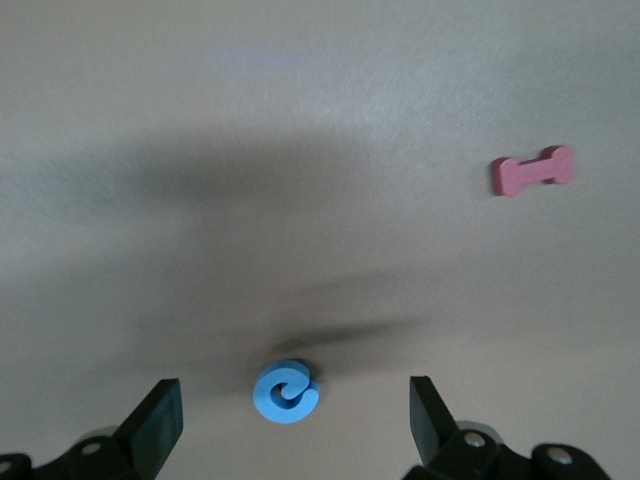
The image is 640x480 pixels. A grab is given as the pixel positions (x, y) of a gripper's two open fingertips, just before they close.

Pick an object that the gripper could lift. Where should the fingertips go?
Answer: [[235, 382], [337, 393]]

